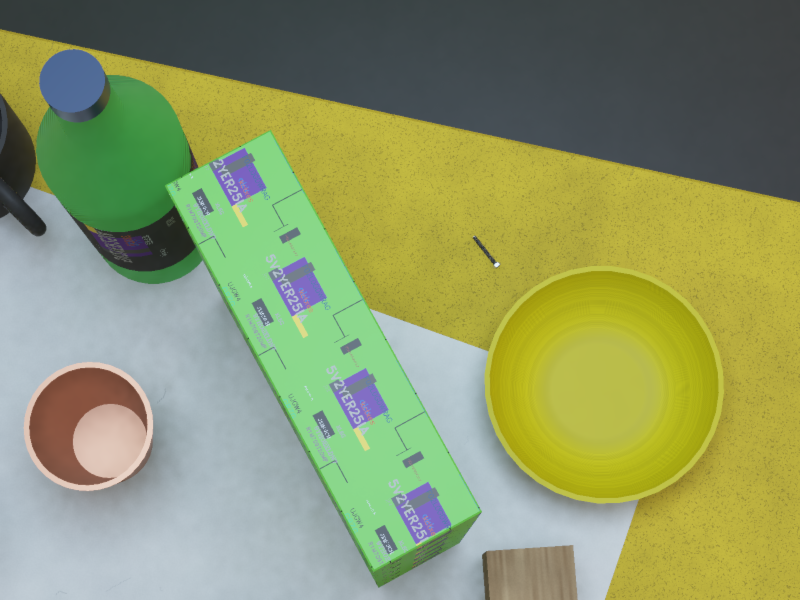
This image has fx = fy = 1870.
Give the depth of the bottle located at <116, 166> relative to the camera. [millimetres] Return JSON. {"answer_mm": 929}
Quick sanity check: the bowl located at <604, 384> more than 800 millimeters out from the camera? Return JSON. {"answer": true}
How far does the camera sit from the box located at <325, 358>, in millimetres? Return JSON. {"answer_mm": 843}
